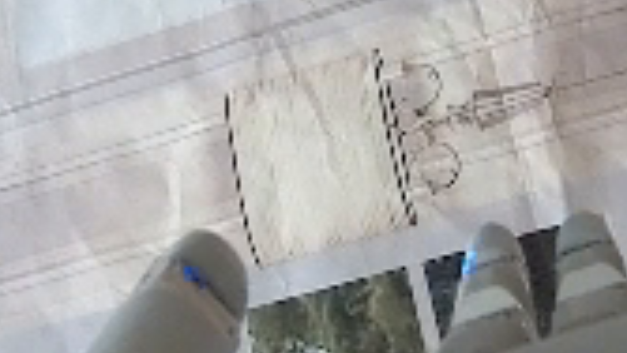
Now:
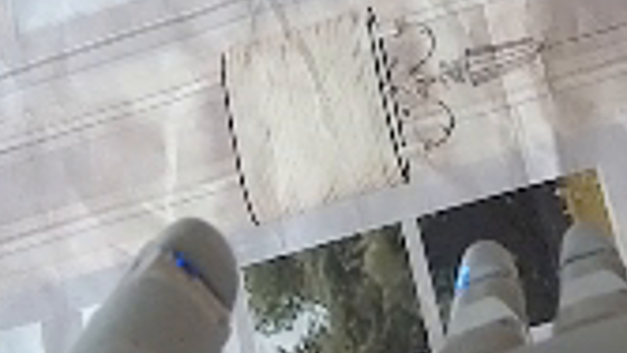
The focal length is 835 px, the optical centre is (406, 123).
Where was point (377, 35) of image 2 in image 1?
[384, 77]
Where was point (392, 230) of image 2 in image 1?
[397, 276]
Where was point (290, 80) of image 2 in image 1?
[295, 121]
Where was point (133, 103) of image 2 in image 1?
[138, 140]
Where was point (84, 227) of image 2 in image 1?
[84, 268]
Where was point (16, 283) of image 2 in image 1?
[15, 324]
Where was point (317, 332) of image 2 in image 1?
out of view
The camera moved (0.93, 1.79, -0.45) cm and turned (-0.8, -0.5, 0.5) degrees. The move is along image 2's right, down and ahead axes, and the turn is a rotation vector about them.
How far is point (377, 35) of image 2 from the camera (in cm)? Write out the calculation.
Same point in image 1: (384, 77)
Lens distortion: small, but non-square pixels can throw off triangulation
Depth by eye ≈ 55.9 cm
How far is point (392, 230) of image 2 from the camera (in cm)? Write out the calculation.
Same point in image 1: (397, 276)
Lens distortion: small, but non-square pixels can throw off triangulation
Depth by eye ≈ 54.1 cm
